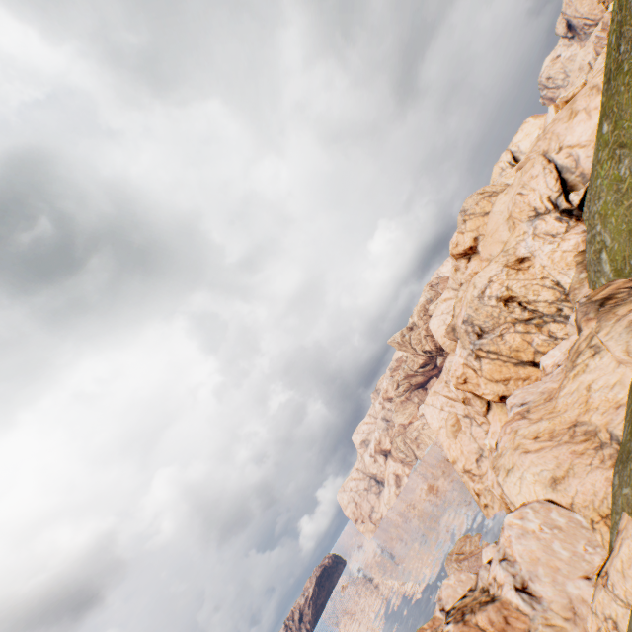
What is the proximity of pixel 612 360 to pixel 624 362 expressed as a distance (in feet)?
7.02

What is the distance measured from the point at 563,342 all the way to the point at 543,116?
2343 inches

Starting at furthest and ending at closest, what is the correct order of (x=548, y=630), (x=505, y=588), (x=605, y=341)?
1. (x=605, y=341)
2. (x=505, y=588)
3. (x=548, y=630)

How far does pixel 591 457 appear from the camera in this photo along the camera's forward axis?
19984 mm

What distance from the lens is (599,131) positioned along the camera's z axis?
31.6 metres

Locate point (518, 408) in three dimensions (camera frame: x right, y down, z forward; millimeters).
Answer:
(19727, 8976, 30719)

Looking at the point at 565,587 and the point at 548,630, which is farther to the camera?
the point at 565,587

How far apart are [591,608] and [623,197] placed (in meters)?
30.5

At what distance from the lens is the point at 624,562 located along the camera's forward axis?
13875mm

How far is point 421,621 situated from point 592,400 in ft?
215

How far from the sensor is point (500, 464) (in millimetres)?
26203

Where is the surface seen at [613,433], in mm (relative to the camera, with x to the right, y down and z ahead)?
(18284, 7186, 19406)

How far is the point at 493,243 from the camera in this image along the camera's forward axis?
54406 millimetres

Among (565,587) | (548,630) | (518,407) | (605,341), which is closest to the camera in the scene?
(548,630)

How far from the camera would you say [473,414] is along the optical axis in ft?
187

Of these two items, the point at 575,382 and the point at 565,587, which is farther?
the point at 575,382

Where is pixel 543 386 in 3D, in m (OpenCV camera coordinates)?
(22.00, 6.83, 30.55)

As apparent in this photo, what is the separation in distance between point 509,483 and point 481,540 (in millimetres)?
45810

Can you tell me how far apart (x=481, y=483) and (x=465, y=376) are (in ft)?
88.4

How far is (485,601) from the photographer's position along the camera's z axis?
1705cm

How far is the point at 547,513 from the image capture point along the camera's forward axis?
63.7 ft

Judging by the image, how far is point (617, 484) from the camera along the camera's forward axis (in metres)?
17.4

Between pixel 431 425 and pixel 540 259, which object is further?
pixel 431 425
